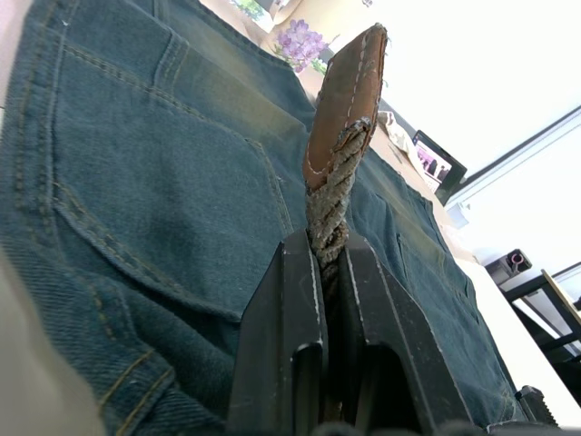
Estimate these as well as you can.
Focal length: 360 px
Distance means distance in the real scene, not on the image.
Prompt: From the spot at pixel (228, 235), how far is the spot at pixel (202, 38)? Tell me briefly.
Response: Looks like 22.7 centimetres.

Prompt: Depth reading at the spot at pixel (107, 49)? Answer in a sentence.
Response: It's 20.2 centimetres away.

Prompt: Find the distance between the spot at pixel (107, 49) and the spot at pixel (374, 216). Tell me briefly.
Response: Roughly 25.9 centimetres.

